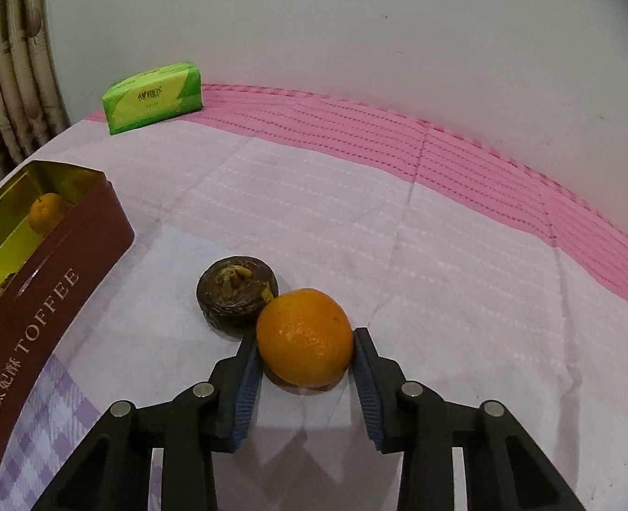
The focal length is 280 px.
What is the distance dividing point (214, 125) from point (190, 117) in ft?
0.153

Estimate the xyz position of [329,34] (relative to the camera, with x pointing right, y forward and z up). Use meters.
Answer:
(0.023, 0.284, 0.283)

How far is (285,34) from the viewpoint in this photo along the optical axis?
0.303 meters

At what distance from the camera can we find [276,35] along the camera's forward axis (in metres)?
0.308

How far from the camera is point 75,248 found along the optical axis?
0.117 metres

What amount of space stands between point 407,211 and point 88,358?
222mm

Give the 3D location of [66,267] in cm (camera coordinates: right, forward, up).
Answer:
(-13.5, 11.2, -0.5)

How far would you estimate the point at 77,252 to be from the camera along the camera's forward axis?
11.9cm

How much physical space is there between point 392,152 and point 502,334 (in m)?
0.188

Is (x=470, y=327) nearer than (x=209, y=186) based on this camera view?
Yes

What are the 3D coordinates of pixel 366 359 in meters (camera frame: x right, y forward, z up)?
(0.018, 0.093, -0.036)

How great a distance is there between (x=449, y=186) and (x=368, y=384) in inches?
7.72

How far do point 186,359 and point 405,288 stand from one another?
118 mm

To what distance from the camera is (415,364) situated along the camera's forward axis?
12.1 centimetres

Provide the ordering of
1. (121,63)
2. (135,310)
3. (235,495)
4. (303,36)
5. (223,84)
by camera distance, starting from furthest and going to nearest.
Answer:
(121,63)
(223,84)
(303,36)
(135,310)
(235,495)

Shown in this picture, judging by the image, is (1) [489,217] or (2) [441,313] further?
(1) [489,217]

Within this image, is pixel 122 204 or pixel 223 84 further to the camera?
pixel 223 84

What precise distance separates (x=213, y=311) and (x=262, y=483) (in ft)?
0.247

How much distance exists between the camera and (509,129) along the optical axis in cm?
26.2

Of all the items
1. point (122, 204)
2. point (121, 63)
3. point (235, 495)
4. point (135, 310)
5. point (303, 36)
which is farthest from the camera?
point (121, 63)

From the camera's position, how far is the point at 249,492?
80 mm

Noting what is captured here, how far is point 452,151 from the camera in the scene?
0.871 ft

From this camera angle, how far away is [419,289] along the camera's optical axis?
5.90 inches
